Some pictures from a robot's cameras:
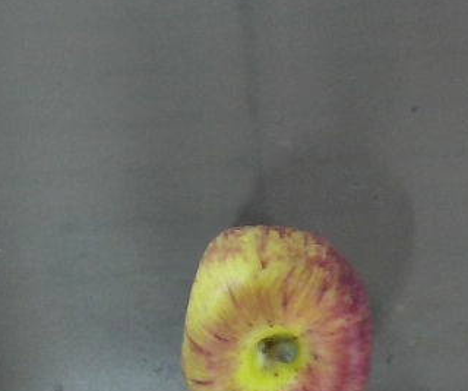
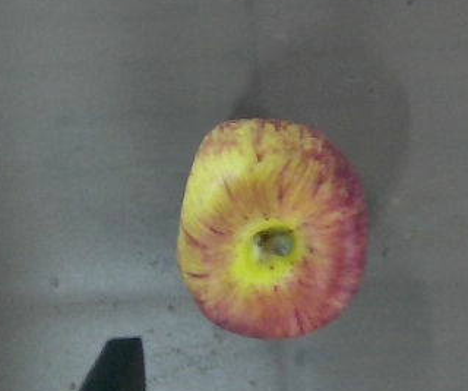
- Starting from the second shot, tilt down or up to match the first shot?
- up
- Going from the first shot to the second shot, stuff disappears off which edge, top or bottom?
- top
